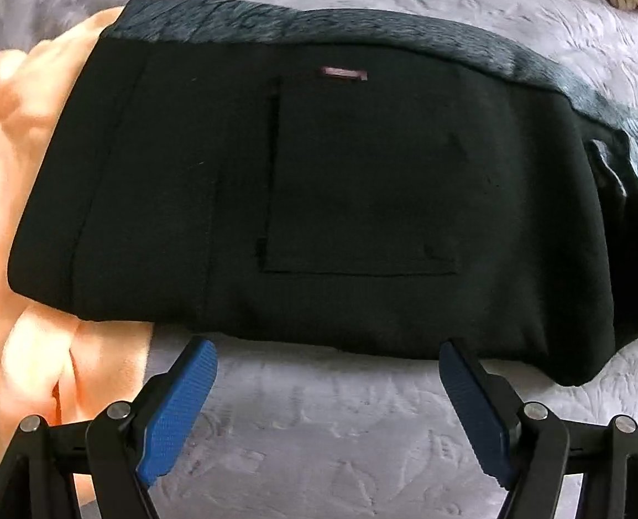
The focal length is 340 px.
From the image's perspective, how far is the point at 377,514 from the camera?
145 millimetres

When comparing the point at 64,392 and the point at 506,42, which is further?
the point at 506,42

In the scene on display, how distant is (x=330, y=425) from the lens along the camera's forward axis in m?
0.158

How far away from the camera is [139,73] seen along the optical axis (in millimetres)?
143

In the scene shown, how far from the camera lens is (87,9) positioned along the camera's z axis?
0.589 ft

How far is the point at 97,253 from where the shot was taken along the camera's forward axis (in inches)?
5.22

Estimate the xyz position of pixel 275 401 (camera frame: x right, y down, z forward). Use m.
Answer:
(-0.022, 0.071, 0.159)

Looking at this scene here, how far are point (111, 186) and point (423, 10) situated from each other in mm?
244

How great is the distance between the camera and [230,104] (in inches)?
5.86

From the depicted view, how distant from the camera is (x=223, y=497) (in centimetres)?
14.6

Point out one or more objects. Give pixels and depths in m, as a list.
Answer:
- lilac embossed bedspread (324, 452): 0.155 m

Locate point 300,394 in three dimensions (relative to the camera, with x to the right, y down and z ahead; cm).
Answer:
(-0.9, 6.7, 16.0)

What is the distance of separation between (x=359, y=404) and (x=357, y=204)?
0.322ft

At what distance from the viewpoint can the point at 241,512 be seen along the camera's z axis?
0.472 ft

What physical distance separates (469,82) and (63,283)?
244mm

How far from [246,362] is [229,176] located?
90 mm
